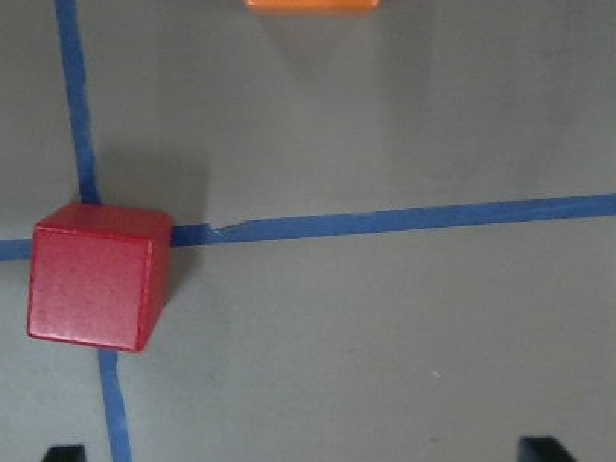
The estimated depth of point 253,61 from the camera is 31 cm.
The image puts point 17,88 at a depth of 31 cm.
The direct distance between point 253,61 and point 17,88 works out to 11 cm.
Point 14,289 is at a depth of 33 cm.
